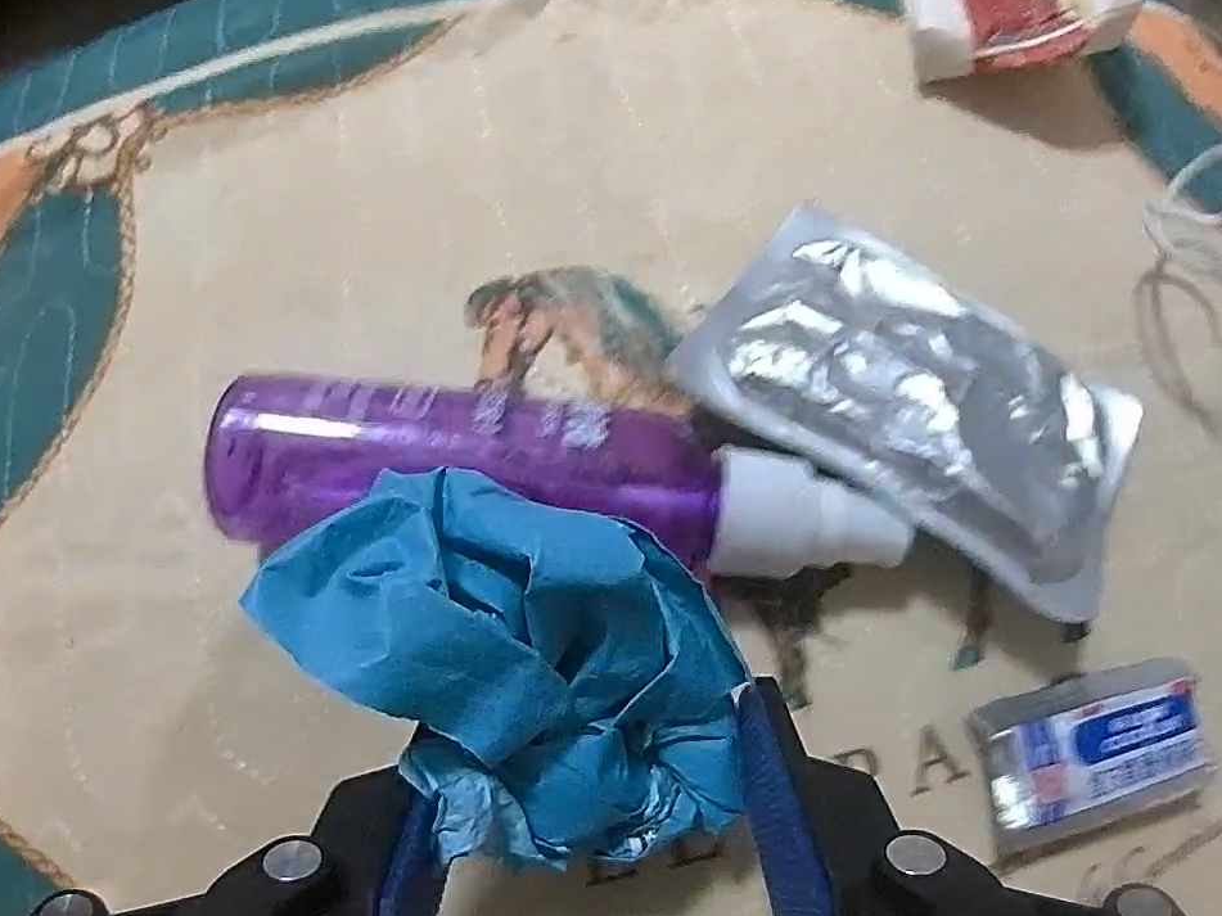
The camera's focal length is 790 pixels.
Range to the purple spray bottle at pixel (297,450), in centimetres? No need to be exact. I'd estimate 12 centimetres.
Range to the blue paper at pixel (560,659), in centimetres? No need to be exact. I'd estimate 10 centimetres.
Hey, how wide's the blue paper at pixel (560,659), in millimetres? Around 44 millimetres across.
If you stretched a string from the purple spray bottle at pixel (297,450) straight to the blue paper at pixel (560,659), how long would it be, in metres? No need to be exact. Looks like 0.06 metres.
